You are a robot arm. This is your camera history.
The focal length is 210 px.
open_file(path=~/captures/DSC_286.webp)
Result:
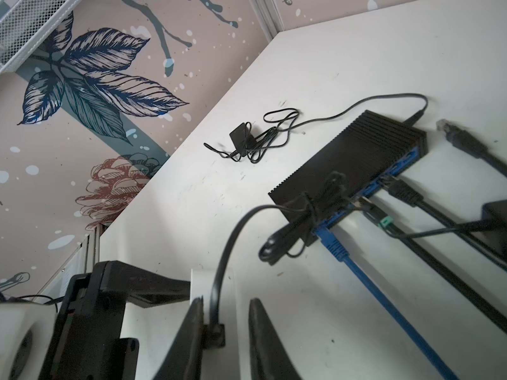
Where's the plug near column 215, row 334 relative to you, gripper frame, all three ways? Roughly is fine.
You'd move 4 mm left, 6 mm down and 7 mm back.

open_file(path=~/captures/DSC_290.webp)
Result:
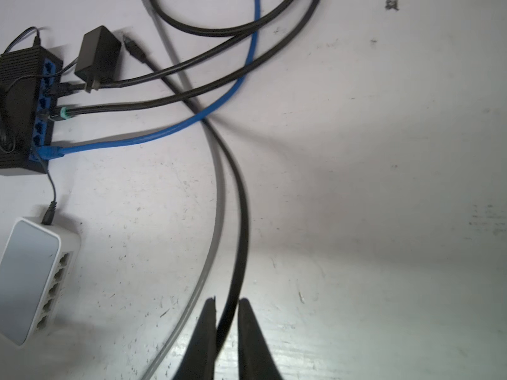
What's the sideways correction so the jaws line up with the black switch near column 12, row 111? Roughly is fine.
243 mm left.

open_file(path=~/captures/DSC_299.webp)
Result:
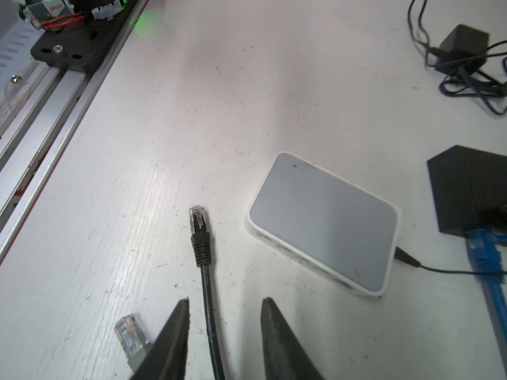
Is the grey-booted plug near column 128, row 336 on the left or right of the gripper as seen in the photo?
The grey-booted plug near column 128, row 336? left.

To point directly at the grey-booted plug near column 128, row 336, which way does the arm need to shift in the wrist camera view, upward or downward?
Shift down.

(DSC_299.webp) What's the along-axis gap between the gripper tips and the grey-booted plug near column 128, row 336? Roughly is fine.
Roughly 23 mm ahead of the tips.

